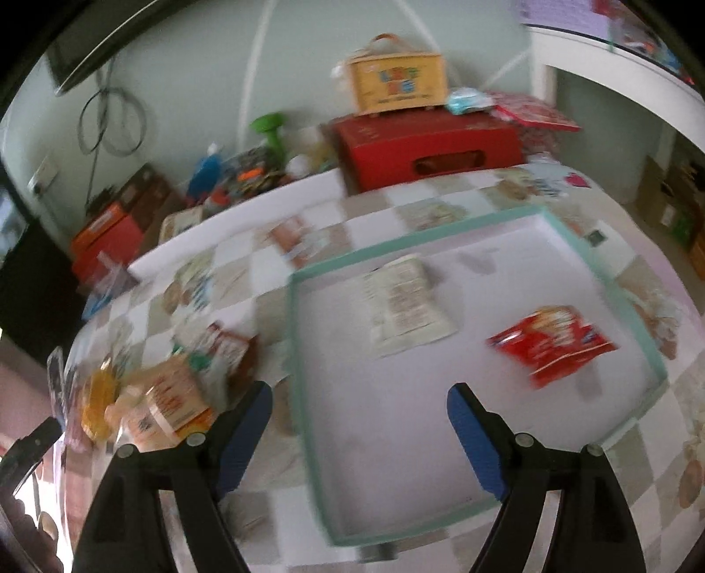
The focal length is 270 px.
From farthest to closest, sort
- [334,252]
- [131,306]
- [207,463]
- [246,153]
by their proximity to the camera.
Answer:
1. [246,153]
2. [131,306]
3. [334,252]
4. [207,463]

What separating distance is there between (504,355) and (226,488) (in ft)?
0.671

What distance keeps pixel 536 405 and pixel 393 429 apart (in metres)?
0.110

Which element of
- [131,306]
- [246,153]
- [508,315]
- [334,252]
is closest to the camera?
[508,315]

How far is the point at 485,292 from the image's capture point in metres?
0.228

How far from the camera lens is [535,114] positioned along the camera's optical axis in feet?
1.177

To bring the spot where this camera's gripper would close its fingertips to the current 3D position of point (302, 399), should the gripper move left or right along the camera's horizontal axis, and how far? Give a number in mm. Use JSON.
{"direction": "left", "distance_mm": 42}

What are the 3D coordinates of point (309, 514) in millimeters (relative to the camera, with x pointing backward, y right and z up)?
(-157, -35, -150)

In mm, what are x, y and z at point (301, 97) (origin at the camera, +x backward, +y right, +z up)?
(-468, -127, 487)

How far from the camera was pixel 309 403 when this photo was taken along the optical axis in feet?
0.647

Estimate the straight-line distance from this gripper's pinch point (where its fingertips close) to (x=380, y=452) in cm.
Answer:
8.0

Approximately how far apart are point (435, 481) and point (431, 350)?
103 millimetres

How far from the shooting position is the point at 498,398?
0.174 metres

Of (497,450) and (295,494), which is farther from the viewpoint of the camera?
(295,494)

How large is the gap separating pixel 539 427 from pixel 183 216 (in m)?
0.639

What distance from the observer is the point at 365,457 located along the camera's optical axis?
0.174 metres

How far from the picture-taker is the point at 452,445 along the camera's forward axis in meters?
0.165

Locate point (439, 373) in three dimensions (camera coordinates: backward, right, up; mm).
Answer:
(-198, 63, -49)

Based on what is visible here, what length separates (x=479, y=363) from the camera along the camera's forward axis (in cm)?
19.4

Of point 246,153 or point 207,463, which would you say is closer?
point 207,463

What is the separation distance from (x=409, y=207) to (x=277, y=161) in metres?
0.390

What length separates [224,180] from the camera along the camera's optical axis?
0.516m

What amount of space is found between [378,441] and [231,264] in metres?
0.272

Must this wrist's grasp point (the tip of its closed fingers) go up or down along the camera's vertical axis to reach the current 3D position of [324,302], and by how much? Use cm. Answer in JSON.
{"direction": "up", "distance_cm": 4.5}

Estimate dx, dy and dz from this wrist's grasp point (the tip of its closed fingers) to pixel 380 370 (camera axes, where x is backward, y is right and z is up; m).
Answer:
(-0.081, 0.017, -0.010)

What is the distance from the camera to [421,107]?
1.567 ft
